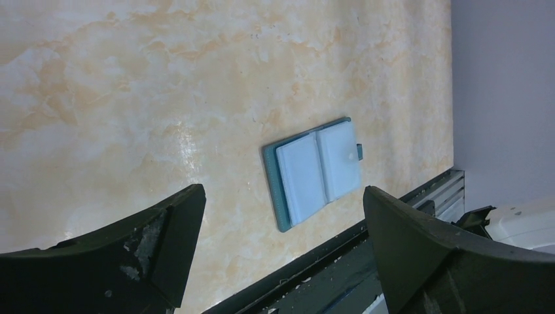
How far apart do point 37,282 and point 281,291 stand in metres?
0.328

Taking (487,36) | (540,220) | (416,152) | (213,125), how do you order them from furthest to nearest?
(487,36), (416,152), (540,220), (213,125)

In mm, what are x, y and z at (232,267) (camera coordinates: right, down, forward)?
(-52, 114, 293)

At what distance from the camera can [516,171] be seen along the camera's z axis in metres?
0.663

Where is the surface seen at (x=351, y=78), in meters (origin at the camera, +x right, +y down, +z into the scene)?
(0.101, -0.114, 0.408)

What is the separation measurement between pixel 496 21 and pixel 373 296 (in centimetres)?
64.2

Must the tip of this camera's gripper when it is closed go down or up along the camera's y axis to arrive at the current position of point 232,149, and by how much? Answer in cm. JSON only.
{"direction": "up", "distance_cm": 2.7}

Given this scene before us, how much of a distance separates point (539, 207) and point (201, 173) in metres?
0.447

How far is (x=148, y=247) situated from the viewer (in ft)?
0.292

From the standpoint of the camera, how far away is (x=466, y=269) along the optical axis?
65mm

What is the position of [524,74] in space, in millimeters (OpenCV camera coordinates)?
(528, -179, 609)

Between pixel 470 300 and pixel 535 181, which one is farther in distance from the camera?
pixel 535 181

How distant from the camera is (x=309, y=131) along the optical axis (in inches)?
13.79

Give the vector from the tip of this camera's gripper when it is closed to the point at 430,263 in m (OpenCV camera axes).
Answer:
(0.043, 0.011, -0.069)

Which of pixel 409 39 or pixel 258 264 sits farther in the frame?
pixel 409 39

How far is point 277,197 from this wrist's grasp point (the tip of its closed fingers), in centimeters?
17.1

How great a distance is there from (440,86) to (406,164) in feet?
0.739

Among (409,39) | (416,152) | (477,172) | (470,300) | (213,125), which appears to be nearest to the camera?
(470,300)

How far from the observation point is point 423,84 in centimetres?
56.6

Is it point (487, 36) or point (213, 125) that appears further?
point (487, 36)

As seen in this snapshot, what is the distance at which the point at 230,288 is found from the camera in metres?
0.294

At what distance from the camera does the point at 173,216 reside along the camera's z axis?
0.109m

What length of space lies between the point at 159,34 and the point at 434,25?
0.576 m

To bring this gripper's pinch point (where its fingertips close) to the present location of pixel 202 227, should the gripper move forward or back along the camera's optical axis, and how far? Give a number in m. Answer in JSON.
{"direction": "forward", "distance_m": 0.120}

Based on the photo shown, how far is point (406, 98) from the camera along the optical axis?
0.522 metres

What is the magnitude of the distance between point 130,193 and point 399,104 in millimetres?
449

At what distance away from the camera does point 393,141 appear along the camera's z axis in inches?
19.54
